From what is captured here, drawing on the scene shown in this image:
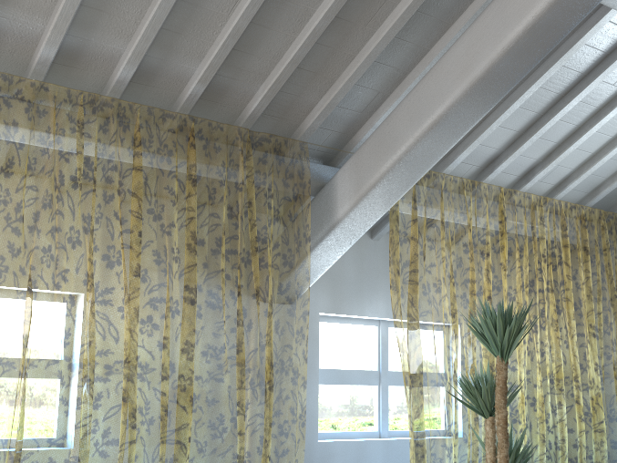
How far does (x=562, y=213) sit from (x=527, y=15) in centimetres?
1585

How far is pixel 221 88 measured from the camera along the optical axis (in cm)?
470

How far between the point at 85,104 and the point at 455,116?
6512 millimetres

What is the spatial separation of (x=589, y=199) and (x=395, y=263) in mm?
9104

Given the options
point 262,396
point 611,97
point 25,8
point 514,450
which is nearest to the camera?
point 25,8

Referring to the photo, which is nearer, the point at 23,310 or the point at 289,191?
the point at 23,310

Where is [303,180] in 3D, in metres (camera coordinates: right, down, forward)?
(-0.07, -0.68, 10.67)

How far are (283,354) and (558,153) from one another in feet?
17.7

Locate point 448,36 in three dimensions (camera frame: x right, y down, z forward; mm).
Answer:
(827, -1153, 4750)

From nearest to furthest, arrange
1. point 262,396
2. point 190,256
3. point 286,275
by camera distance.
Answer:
1. point 262,396
2. point 286,275
3. point 190,256

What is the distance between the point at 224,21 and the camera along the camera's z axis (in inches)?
168

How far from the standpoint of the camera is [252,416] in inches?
376

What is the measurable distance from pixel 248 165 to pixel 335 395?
32.0ft

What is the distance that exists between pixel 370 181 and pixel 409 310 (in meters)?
11.6

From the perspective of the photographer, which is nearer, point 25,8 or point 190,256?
point 25,8

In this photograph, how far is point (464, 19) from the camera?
466 centimetres

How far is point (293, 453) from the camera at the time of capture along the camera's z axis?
397 inches

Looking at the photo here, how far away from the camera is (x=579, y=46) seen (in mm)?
5087

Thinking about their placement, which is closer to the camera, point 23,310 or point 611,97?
point 611,97

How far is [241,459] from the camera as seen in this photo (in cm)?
1282

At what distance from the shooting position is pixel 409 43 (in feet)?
15.7

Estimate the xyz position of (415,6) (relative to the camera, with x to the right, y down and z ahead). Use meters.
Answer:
(0.59, -1.24, 4.45)

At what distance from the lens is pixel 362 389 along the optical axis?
251 inches
